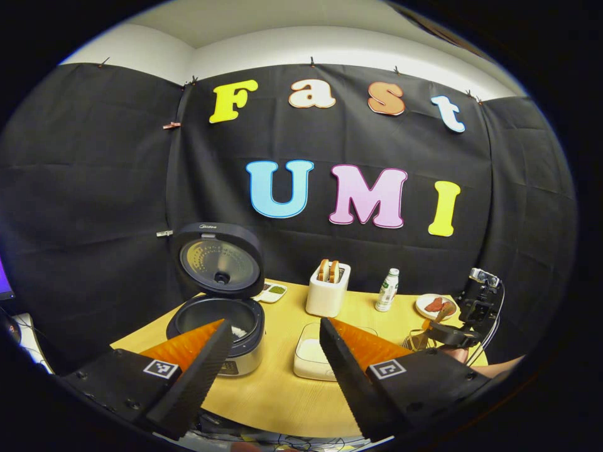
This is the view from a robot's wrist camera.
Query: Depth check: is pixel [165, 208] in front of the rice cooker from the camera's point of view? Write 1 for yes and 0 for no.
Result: 0
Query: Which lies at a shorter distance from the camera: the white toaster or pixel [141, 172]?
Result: white toaster
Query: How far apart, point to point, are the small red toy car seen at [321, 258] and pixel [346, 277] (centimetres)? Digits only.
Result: Not visible.
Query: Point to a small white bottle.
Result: [387, 290]
